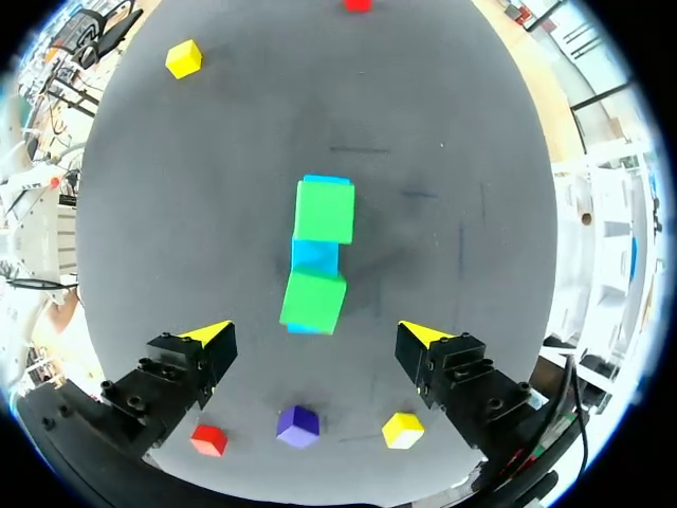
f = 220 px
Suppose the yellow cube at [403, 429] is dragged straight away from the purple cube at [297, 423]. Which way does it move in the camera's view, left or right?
right
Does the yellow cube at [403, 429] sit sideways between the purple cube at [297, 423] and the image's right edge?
yes
